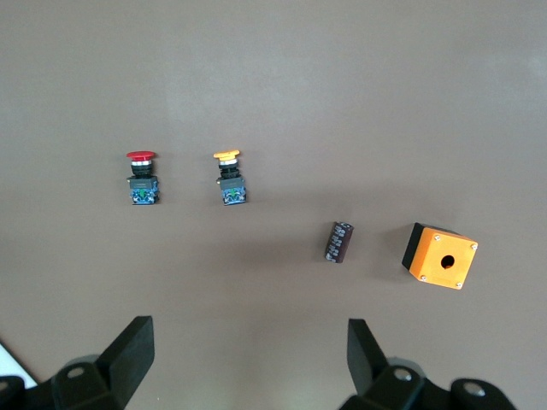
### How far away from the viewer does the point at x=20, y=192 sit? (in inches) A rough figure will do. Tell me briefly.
20 inches.

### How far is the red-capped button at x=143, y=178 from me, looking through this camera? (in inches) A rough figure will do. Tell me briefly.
19 inches or so.

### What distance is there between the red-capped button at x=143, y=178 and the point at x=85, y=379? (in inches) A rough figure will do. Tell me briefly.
roughly 17 inches

